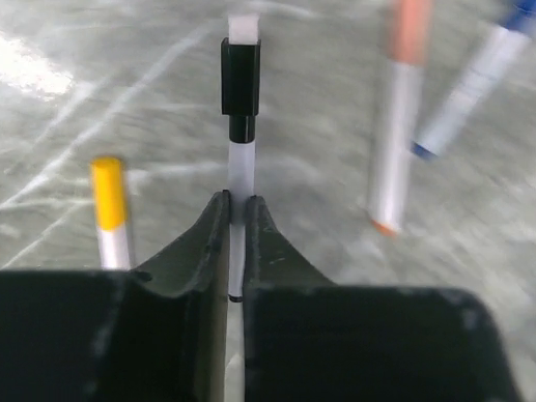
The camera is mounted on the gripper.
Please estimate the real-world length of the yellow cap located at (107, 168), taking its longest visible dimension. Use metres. 0.03 metres
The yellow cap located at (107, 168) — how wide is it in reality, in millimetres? 12 millimetres
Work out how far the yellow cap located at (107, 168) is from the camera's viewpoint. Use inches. 7 inches
